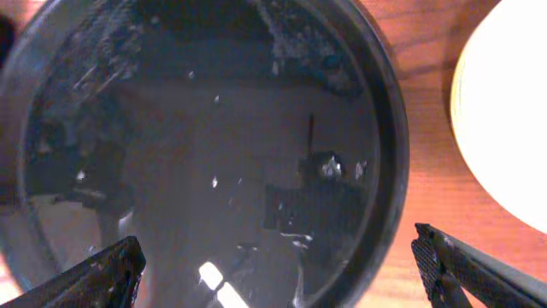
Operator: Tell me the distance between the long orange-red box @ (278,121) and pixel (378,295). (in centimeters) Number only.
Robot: Not found.
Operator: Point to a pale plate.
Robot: (513,111)
